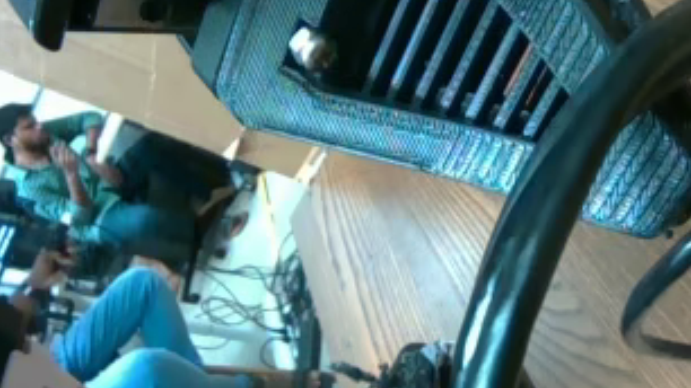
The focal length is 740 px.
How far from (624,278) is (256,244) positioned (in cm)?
310.2

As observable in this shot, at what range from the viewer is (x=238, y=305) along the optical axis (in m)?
3.263

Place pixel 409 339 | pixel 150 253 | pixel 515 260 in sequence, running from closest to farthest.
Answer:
pixel 515 260 < pixel 409 339 < pixel 150 253

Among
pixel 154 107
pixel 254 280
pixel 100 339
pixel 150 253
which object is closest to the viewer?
pixel 154 107

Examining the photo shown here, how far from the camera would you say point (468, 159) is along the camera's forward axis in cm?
11.2

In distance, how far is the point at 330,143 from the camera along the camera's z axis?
4.85 inches

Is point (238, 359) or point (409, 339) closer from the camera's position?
point (409, 339)

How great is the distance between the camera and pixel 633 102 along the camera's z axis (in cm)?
7.8

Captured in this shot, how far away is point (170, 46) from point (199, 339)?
2.504 meters

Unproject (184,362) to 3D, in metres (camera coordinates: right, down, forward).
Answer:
(-0.381, 0.405, 1.946)

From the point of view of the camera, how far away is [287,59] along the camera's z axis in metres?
0.122

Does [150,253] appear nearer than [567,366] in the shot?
No

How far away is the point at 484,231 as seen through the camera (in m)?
0.618

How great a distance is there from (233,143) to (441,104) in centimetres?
85.7

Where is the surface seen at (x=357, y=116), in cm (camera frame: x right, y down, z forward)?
(0.2, -1.3, 11.9)

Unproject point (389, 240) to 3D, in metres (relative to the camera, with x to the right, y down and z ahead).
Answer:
(0.047, 0.046, 0.761)

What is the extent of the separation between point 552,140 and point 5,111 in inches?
147.19

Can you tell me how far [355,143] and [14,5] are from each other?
6.0cm

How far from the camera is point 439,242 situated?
675mm

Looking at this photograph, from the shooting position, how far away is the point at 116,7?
0.420 feet

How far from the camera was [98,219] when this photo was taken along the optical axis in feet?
11.742

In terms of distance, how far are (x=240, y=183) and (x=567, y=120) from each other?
12.422 ft

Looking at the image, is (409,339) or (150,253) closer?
(409,339)
